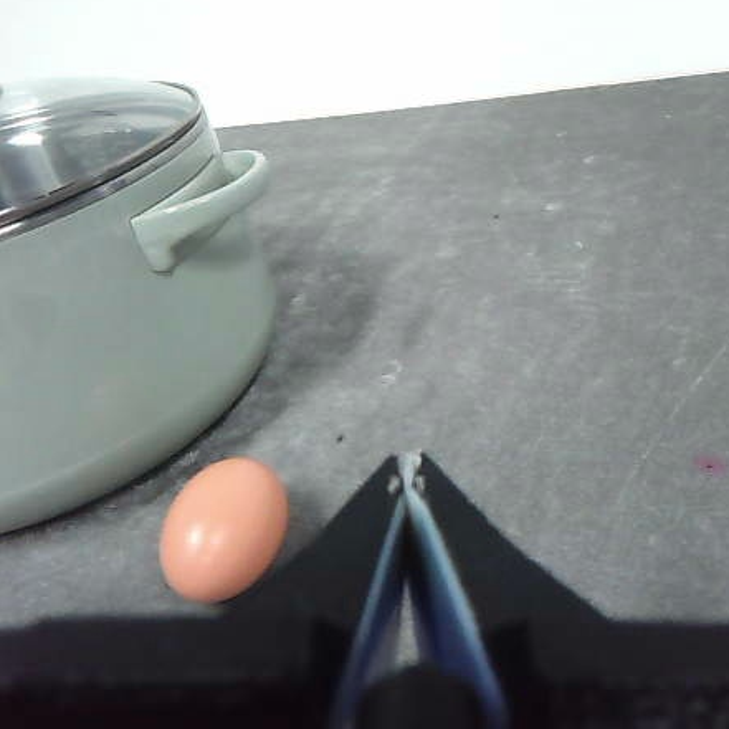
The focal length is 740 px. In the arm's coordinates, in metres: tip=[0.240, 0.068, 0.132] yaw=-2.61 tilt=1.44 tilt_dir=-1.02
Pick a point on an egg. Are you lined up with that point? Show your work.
Egg: at (222, 528)
Where the gripper would land, going straight down: below the picture
Offset right in the picture ≈ -0.081 m
Offset up in the picture ≈ 0.097 m
Picture right, in the arm's axes = (cos(yaw), sin(yaw)) = (cos(-2.61), sin(-2.61)) = (-0.862, -0.507)
Picture up, in the arm's axes = (-sin(yaw), cos(yaw)) = (0.507, -0.862)
Move = offset right × picture right + offset up × picture up = -0.081 × (-0.862, -0.507) + 0.097 × (0.507, -0.862) = (0.119, -0.043) m
Goal = tip + move = (0.240, 0.068) + (0.119, -0.043) = (0.359, 0.025) m
Distance to move = √(0.119² + (-0.043)²) = 0.127 m
Lined up (within 0.02 m)? 0.127 ≥ 0.02, so no
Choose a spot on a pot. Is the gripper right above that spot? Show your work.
Pot: at (50, 334)
Where the gripper would land, going straight down: below the picture
Offset right in the picture ≈ -0.140 m
Offset up in the picture ≈ 0.140 m
Picture right, in the arm's axes = (cos(yaw), sin(yaw)) = (cos(-2.61), sin(-2.61)) = (-0.862, -0.507)
Picture up, in the arm's axes = (-sin(yaw), cos(yaw)) = (0.507, -0.862)
Move = offset right × picture right + offset up × picture up = -0.140 × (-0.862, -0.507) + 0.140 × (0.507, -0.862) = (0.192, -0.050) m
Goal = tip + move = (0.240, 0.068) + (0.192, -0.050) = (0.432, 0.018) m
Distance to move = √(0.192² + (-0.050)²) = 0.198 m
Lined up (within 0.02 m)? 0.198 ≥ 0.02, so no
